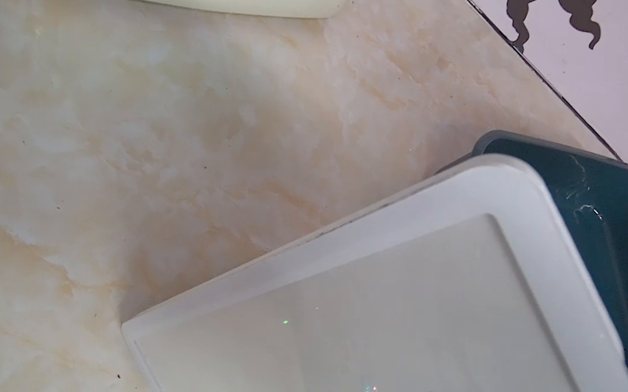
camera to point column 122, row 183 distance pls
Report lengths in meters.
Looks like 0.241 meters.
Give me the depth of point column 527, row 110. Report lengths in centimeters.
I'd estimate 54.6 centimeters.
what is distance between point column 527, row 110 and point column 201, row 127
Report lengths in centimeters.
I get 44.0 centimeters.
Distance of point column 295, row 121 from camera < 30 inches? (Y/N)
Y
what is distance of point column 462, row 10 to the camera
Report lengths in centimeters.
It's 52.1 centimeters away.
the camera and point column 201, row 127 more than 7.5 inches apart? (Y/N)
Y
